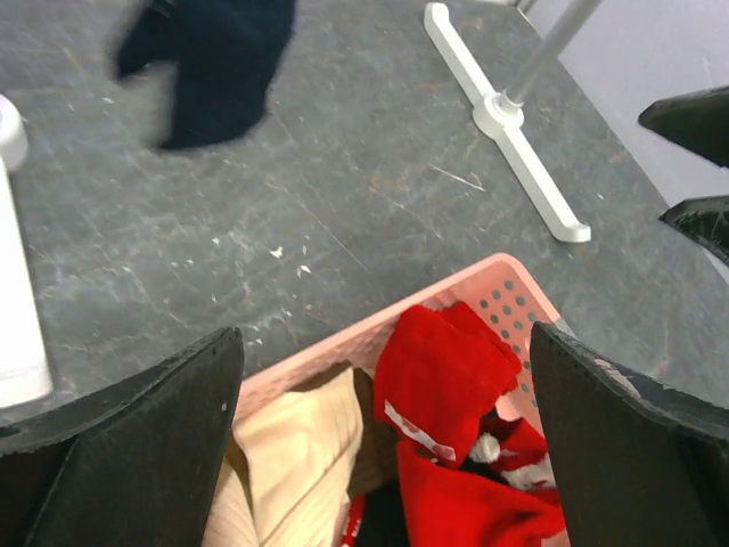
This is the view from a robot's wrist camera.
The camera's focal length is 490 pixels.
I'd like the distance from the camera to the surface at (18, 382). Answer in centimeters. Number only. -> 26.0
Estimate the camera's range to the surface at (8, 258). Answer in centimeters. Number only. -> 29.3
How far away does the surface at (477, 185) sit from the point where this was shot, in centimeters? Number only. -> 53.1
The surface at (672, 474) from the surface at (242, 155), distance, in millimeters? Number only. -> 403
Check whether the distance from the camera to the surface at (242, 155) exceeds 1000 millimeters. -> no
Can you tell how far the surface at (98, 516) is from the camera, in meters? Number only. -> 0.077
